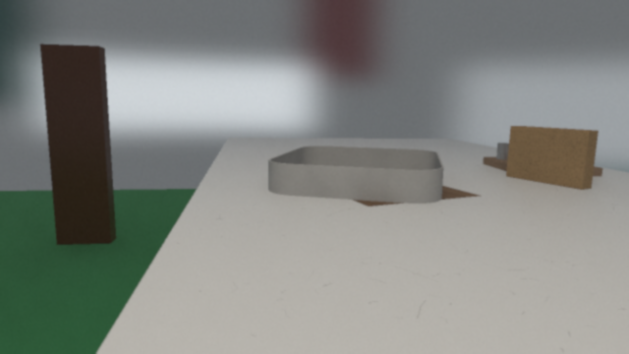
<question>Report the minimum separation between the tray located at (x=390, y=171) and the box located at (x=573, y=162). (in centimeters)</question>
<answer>15 cm.</answer>
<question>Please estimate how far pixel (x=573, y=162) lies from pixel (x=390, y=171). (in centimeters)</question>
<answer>37 cm.</answer>
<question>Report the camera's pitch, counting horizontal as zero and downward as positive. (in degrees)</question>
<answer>10 degrees.</answer>
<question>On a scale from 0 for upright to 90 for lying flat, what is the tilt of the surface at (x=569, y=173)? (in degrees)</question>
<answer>0 degrees.</answer>
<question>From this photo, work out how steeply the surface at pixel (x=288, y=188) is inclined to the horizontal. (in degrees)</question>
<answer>90 degrees.</answer>
